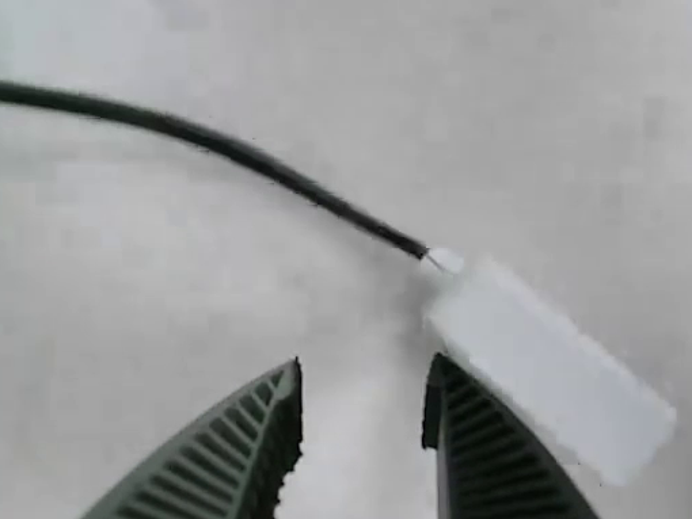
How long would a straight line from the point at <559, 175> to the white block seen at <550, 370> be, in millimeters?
About 45 millimeters apart.
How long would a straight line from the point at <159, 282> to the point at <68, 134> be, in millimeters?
About 39 millimeters apart.
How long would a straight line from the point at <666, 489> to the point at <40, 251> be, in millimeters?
About 163 millimeters apart.
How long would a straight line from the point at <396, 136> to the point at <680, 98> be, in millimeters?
About 60 millimeters apart.
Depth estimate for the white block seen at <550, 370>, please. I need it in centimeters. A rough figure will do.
I'd say 14 centimeters.
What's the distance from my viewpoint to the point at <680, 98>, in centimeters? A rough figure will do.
It's 13 centimeters away.
